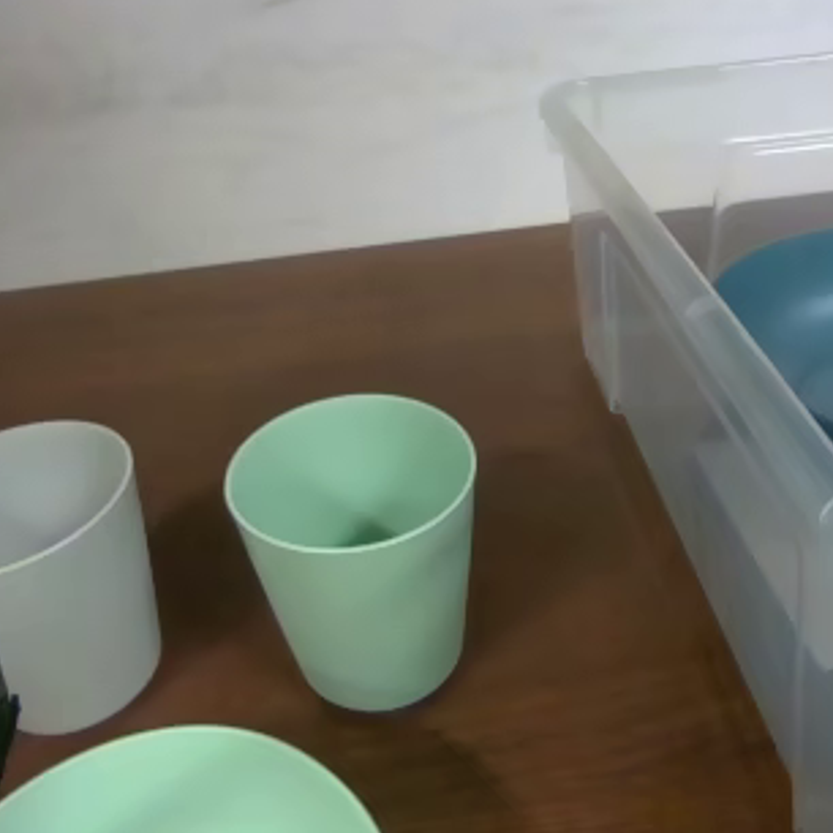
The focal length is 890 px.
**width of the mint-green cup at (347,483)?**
6.5 centimeters.

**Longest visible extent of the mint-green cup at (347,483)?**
10.1 centimeters.

